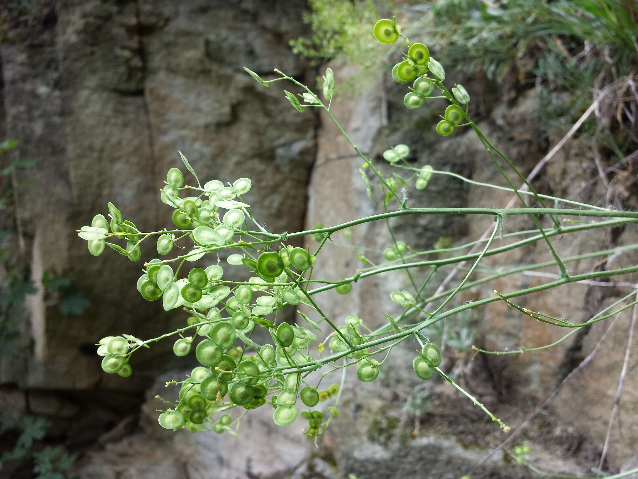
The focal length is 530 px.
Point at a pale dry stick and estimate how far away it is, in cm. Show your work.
Location: (524, 187)
Opposite edges: (425, 308), (605, 89)
Span in the image = √((605 - 425)² + (308 - 89)²) = 283 px
True span ≈ 11.0 cm
Depth = focal length × true span / span in the image = 530 × 11.0 / 283 = 20.6 cm
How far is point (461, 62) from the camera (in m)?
0.260
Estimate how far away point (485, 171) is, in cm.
26.4
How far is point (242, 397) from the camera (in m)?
0.111
